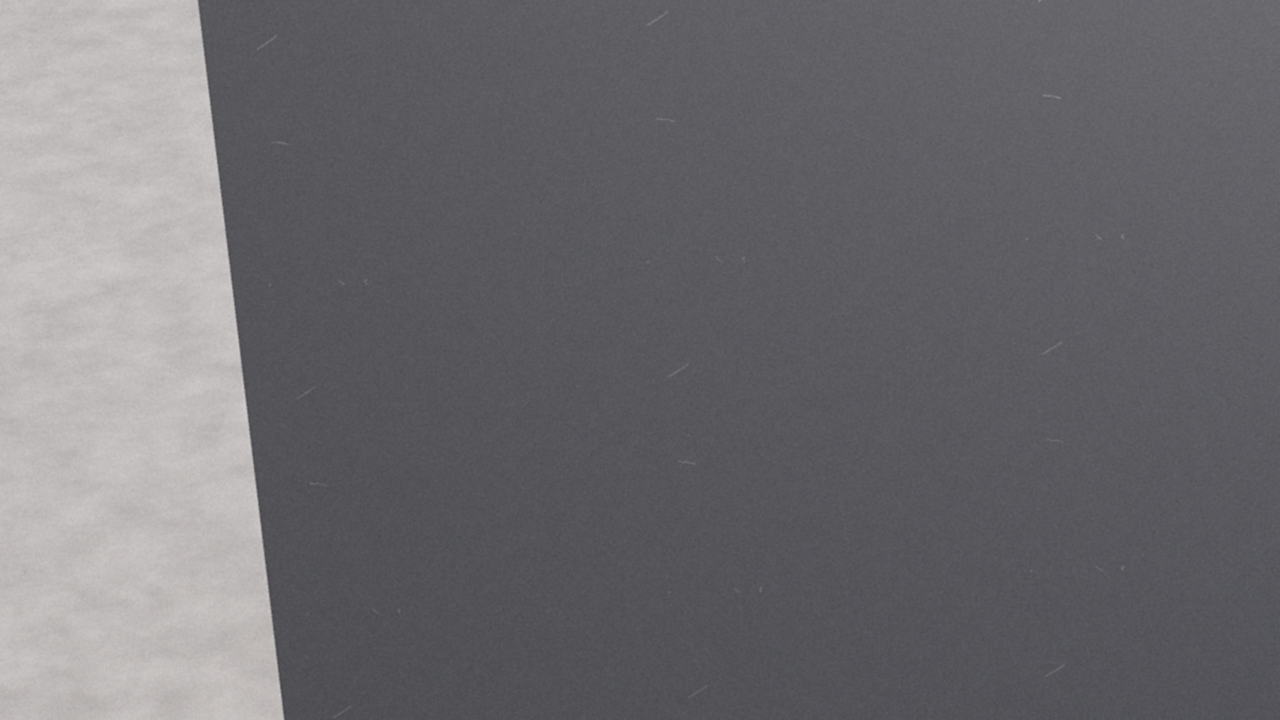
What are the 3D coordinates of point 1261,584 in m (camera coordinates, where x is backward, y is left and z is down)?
(-0.767, -0.135, 0.049)

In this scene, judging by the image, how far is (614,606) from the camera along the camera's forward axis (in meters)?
0.77

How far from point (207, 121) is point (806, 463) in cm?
331.5

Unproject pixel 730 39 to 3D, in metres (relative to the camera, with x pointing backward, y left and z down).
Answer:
(-0.711, -0.018, -0.064)

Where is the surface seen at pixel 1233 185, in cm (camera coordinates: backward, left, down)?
(-72.6, -12.2, -3.6)

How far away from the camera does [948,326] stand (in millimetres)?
739

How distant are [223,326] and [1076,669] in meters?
2.78

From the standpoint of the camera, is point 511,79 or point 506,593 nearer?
point 511,79

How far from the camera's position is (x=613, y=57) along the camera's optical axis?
712 millimetres

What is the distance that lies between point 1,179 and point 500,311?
3.23 m

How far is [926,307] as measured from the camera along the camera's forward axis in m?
0.74

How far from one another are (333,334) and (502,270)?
0.04m

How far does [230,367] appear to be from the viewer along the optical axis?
11.231ft

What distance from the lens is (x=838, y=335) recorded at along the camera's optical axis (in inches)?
29.13

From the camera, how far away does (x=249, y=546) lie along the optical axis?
10.145 ft

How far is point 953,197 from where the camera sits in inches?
28.61

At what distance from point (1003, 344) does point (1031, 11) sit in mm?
74

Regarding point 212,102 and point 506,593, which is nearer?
point 212,102

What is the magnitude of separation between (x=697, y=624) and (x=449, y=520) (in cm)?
5.9

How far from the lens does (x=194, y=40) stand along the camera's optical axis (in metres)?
4.25
